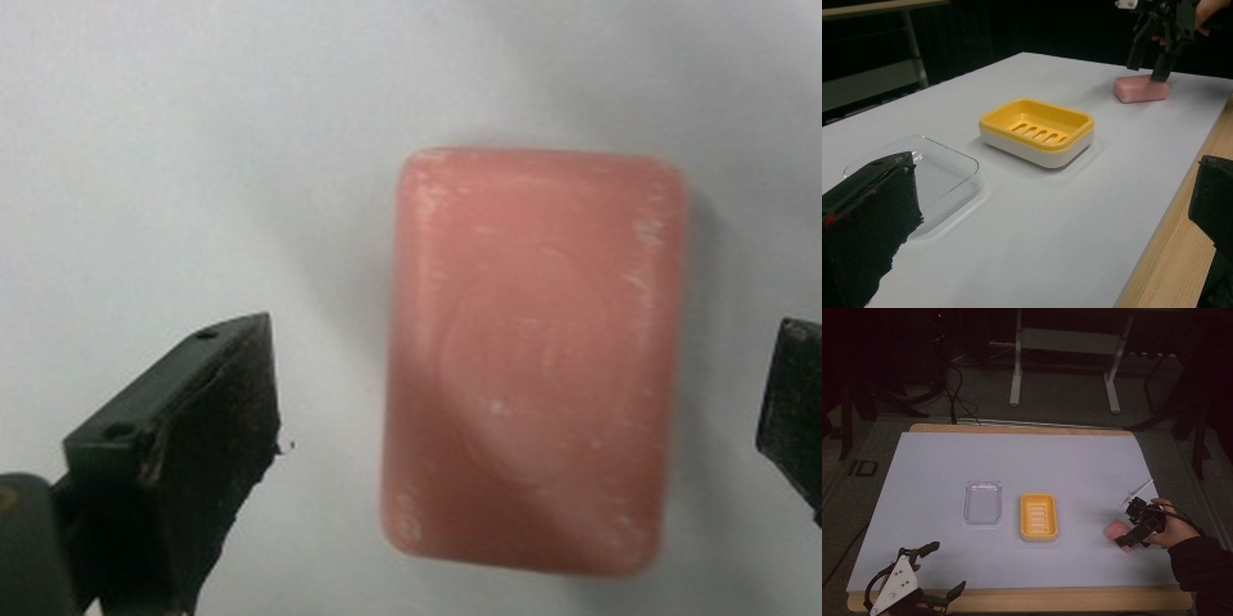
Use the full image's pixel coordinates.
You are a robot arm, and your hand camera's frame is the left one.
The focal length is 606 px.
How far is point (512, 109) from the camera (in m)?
0.134
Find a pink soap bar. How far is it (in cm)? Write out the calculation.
Pixel: (531, 359)
Opposite edges: (521, 568), (545, 150)
Span in the image = sqrt((545 - 521)^2 + (568 - 150)^2) = 419 px
Actual span ≈ 7.7 cm
Distance from the camera = focal length * actual span / span in the image = 606 * 7.7 / 419 = 11.1 cm
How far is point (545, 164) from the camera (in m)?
0.110
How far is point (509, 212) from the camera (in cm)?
10.9
